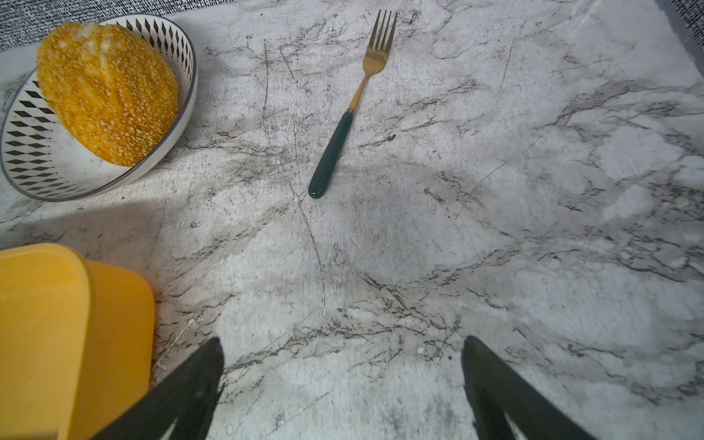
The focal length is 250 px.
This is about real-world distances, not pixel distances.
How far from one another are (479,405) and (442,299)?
10.2cm

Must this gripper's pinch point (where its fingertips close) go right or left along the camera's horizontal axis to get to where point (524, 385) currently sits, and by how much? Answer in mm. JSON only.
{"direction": "right", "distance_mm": 51}

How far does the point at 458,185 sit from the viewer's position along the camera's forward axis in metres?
0.209

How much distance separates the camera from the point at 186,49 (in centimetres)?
25.6

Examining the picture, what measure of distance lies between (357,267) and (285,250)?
0.063 meters

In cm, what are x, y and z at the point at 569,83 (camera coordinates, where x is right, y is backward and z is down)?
(20.7, -22.4, -11.0)

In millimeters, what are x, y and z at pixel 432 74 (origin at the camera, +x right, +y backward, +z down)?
(89, -248, -130)

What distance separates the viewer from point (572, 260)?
180 mm

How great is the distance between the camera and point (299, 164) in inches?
9.27

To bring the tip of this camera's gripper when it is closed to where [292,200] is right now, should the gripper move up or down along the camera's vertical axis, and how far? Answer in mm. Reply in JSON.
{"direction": "up", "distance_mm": 62}

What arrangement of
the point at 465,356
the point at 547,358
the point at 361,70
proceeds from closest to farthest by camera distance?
the point at 465,356, the point at 547,358, the point at 361,70

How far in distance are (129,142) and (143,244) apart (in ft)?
0.282

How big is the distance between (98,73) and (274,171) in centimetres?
15.6

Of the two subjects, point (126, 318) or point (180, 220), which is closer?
point (126, 318)

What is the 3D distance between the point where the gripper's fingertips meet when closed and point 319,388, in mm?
106

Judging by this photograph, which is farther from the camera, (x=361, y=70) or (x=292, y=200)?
(x=361, y=70)

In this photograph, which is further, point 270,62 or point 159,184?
point 270,62

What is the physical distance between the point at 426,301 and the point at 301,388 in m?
0.108

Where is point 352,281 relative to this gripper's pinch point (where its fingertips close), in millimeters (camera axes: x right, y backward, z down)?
(6, -101, -1)

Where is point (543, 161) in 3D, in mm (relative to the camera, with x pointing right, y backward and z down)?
(167, -205, -41)

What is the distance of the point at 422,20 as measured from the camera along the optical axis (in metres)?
0.273

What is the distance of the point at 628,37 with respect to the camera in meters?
0.231

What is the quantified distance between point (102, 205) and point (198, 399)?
26.9 cm

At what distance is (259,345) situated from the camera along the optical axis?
0.625 feet

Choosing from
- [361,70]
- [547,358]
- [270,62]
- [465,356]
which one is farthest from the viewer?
[270,62]

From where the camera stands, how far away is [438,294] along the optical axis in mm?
185

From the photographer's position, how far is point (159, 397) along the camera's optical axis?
0.067 m
